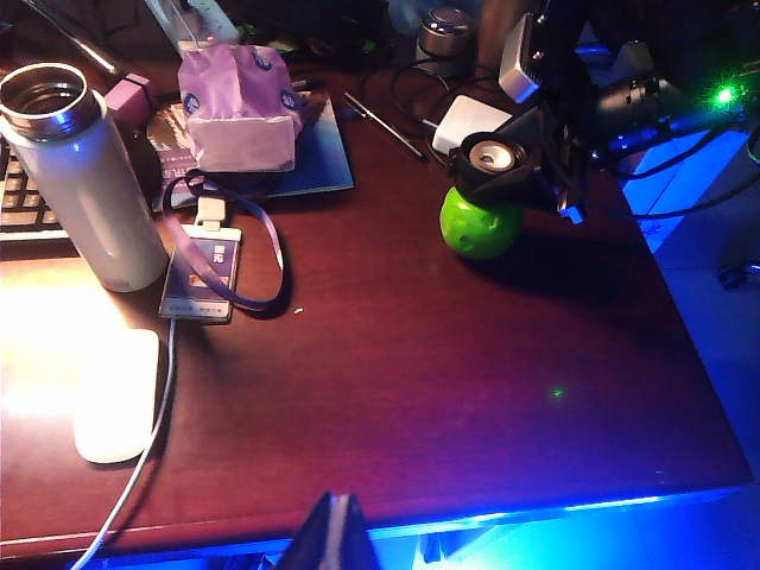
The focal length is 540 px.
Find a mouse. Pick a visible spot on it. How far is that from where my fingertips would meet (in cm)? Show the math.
Where the fingertips would meet: at (337, 502), depth ≈ 9.5 cm
Mouse: at (114, 410), depth ≈ 43.2 cm
Ahead = object depth − fingertip depth = 43.2 − 9.5 = 33.7 cm
Right of the fingertips ≈ -21.0 cm
Down from the fingertips ≈ 6.1 cm
Total distance = √(ahead² + right² + down²) = √(33.7² + (-21.0)² + 6.1²) = 40.2 cm
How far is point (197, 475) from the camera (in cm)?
42.2
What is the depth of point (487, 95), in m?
0.706
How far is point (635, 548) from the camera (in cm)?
117.2
